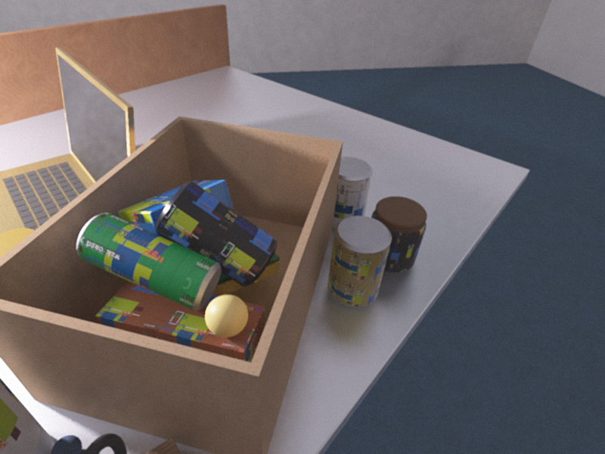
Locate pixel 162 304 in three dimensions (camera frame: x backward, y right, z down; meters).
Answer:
(-0.396, -0.146, 0.081)

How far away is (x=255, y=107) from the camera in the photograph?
1.068 metres

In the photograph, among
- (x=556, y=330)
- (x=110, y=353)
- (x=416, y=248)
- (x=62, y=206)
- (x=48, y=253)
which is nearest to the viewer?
(x=110, y=353)

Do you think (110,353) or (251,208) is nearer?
(110,353)

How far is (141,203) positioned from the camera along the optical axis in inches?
18.61

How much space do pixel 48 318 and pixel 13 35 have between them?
34.68 inches

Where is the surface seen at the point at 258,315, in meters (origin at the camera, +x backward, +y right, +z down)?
(-0.393, -0.046, 0.091)

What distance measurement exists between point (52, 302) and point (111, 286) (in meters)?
0.095

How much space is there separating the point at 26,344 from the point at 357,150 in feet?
2.415

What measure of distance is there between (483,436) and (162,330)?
1015 mm

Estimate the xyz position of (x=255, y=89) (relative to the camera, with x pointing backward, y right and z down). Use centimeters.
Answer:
(-118.0, -14.4, -42.5)

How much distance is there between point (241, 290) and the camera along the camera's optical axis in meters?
0.544

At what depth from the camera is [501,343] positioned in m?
1.255

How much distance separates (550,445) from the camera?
3.327 ft

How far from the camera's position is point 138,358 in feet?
0.962

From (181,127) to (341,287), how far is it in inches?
13.61

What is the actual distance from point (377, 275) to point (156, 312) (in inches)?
10.75

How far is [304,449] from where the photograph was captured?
1.272 feet

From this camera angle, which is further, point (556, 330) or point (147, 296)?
point (556, 330)

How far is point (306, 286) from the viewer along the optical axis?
0.447 metres

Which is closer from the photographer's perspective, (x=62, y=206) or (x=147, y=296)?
(x=147, y=296)

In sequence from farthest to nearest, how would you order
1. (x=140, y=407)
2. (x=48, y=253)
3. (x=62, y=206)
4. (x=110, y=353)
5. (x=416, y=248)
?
(x=62, y=206)
(x=416, y=248)
(x=48, y=253)
(x=140, y=407)
(x=110, y=353)

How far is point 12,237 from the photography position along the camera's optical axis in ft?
1.507
